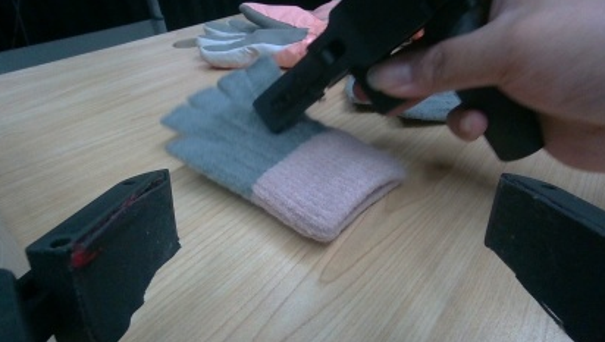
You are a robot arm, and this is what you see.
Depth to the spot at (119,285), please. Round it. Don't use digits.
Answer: seven centimetres
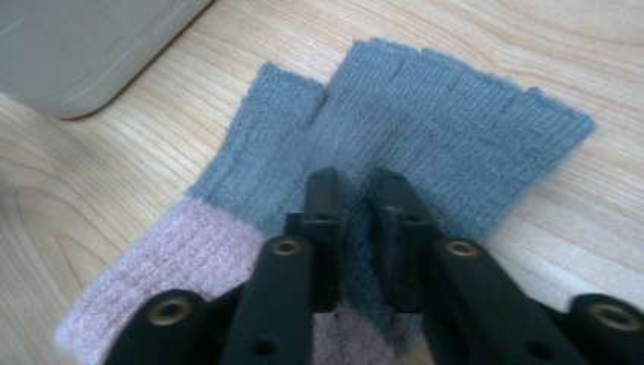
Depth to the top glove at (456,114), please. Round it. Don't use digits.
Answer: twelve centimetres
